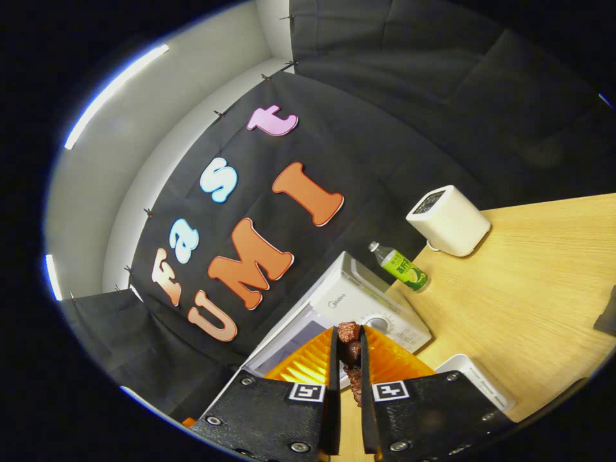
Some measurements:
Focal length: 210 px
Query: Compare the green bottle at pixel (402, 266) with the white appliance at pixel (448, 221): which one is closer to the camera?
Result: the white appliance
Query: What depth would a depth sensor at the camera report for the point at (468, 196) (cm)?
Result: 69.7 centimetres
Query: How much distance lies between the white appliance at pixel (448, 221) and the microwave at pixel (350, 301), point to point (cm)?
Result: 29.8 centimetres
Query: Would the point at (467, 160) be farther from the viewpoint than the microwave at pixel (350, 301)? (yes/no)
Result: yes
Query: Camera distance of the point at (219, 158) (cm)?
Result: 95.5 centimetres
